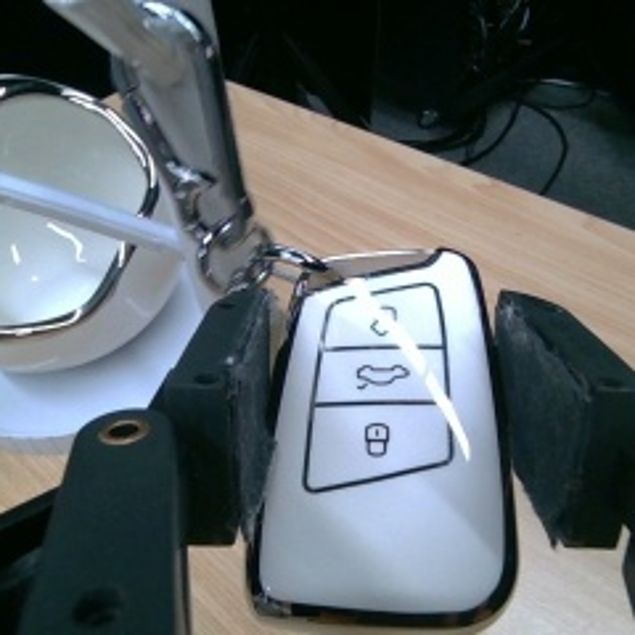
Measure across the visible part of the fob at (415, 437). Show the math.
Real size: about 3.7 cm
Edge pixels: (276, 437), (504, 437)
Apparent size = 504 - 276 = 228 px
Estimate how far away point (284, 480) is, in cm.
9.1
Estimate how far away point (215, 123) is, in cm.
11.2
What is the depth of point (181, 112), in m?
0.11
